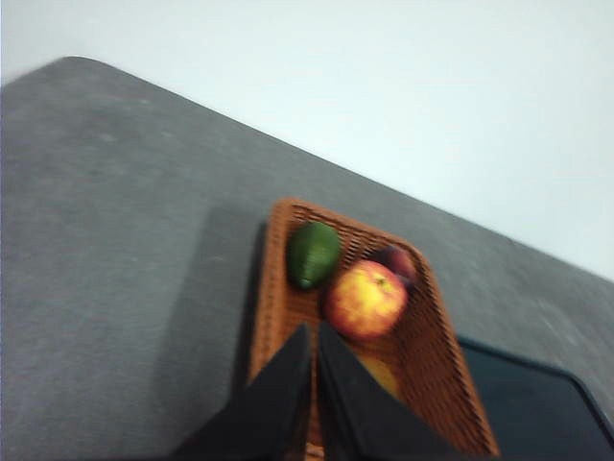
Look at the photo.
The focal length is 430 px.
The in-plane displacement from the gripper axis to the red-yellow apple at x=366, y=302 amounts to 0.044 m right and 0.122 m down.
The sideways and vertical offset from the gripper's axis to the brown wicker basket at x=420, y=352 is 0.101 m right and 0.186 m down.
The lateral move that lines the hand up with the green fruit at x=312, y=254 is 0.003 m left.
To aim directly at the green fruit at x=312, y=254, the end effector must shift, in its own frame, down.
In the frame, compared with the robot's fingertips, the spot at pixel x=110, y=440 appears lower.
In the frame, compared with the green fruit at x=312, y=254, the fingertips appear lower.
